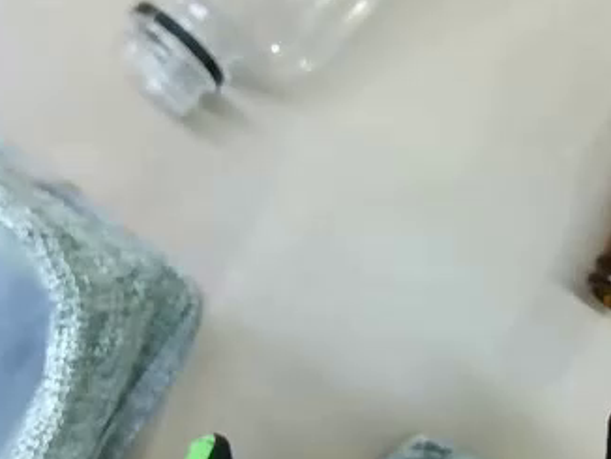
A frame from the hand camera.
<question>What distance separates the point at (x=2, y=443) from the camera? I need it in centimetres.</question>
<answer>23.4 cm</answer>
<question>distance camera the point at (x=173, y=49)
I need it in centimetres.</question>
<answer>22.6 cm</answer>
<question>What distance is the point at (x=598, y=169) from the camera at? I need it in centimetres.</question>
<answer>25.7 cm</answer>
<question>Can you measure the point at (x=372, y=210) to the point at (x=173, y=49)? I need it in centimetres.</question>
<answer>9.4 cm</answer>
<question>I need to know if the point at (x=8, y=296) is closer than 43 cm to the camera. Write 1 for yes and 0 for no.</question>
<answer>1</answer>
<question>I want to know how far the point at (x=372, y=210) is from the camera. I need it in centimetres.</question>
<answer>25.5 cm</answer>
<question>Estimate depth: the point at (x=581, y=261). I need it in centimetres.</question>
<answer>25.1 cm</answer>
